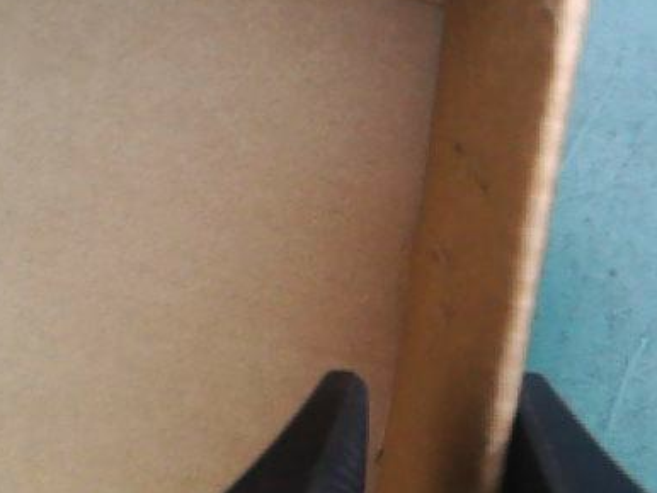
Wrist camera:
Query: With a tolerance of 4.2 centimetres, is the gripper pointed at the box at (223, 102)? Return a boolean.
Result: false
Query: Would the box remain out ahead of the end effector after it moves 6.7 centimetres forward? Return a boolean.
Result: true
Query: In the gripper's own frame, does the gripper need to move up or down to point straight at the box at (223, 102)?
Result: up
